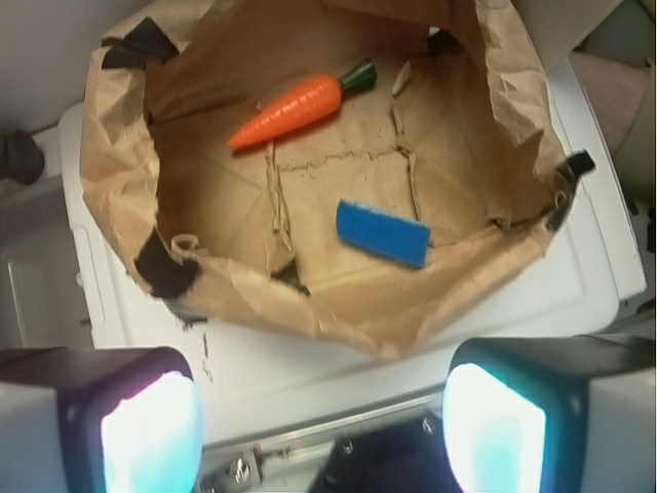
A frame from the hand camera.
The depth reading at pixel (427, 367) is 25.4 centimetres.
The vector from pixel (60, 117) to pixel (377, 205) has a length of 29.4 centimetres.
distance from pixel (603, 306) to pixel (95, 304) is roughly 40.9 centimetres
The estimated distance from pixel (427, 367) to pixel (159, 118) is 28.7 centimetres.
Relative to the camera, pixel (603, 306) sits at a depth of 25.4 centimetres.
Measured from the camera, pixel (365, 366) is 25.6 centimetres away.
